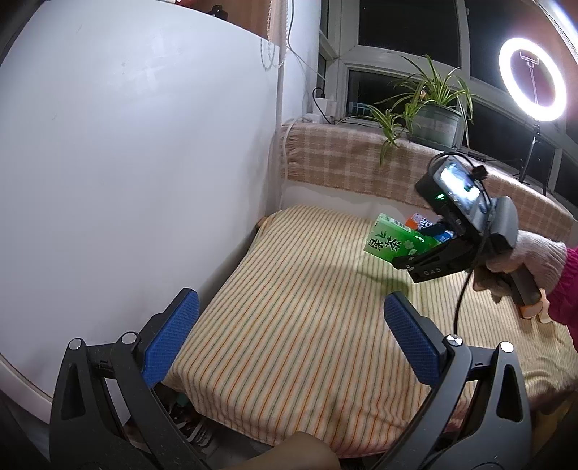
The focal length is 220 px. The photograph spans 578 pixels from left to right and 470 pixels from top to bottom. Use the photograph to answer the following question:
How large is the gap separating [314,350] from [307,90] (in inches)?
26.45

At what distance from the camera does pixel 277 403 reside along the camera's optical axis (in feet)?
0.544

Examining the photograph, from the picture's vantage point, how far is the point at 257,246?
0.397m

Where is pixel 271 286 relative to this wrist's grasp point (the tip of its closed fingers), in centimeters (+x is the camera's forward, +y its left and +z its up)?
(18.0, 2.5, -4.8)

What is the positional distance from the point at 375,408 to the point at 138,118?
14.98 inches

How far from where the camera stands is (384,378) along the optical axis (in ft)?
0.607

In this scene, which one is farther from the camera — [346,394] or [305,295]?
[305,295]

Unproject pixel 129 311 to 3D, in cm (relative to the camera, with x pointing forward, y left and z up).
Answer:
(20.9, 19.8, -10.2)

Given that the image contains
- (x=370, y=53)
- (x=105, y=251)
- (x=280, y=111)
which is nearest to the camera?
(x=105, y=251)

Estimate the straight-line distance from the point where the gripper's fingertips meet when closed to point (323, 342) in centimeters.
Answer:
14.6

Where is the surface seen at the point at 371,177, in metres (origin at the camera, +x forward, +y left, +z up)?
(0.460, -0.183, 0.114)

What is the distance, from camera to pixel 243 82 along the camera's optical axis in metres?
0.320

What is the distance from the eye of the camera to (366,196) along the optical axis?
491 mm

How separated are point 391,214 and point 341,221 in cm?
12.6

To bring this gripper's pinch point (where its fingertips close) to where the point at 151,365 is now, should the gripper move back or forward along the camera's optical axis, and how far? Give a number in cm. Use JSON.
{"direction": "back", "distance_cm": 7.3}

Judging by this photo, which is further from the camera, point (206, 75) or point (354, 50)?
point (354, 50)

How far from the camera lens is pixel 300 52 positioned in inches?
18.24

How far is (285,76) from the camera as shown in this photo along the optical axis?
0.434 metres

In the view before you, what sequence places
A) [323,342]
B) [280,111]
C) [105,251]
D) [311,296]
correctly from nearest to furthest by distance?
[105,251] → [323,342] → [311,296] → [280,111]

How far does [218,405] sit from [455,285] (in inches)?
16.09

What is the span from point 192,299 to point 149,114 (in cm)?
20.6

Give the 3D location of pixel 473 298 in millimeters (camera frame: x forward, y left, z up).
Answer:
(278, -328, -123)

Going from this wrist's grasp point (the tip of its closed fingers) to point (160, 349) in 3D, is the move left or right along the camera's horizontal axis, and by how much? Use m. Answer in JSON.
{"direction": "left", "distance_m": 0.049}

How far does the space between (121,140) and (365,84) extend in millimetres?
1212

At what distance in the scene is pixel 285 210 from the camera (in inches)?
20.69

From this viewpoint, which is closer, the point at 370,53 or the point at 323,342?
the point at 323,342

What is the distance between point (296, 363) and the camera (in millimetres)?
207
